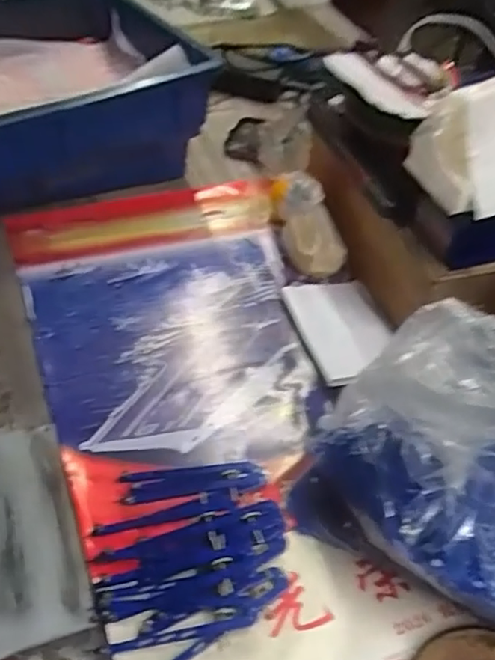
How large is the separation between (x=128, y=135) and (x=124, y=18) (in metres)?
0.251

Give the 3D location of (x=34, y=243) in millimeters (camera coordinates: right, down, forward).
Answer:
(-259, -93, 741)

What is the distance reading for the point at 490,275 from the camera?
2.000 ft

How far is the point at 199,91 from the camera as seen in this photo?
762 millimetres

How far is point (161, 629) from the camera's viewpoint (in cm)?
40.7

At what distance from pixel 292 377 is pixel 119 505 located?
0.226m

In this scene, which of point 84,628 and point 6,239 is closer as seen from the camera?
point 84,628

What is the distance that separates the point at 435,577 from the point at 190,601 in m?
0.179

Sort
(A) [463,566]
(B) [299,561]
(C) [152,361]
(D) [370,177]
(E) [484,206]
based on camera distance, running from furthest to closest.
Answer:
(D) [370,177]
(C) [152,361]
(E) [484,206]
(B) [299,561]
(A) [463,566]

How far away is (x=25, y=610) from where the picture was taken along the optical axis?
16.09 inches

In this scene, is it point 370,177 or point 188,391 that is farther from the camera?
point 370,177

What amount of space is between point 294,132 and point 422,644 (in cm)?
67.1

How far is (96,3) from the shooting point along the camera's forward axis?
89.4cm

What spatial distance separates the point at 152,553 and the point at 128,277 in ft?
1.193

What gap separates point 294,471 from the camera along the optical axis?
1.713 feet

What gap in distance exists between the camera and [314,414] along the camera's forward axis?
57.8 cm

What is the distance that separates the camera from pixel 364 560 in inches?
18.56

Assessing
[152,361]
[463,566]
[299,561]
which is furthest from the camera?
[152,361]

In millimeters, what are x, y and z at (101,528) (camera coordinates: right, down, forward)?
(-121, 167, 464)

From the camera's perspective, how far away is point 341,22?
1.289m

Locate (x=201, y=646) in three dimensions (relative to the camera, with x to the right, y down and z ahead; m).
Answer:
(-0.035, 0.237, 0.404)

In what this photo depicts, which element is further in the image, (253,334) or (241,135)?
(241,135)

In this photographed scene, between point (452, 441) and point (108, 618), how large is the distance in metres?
0.275
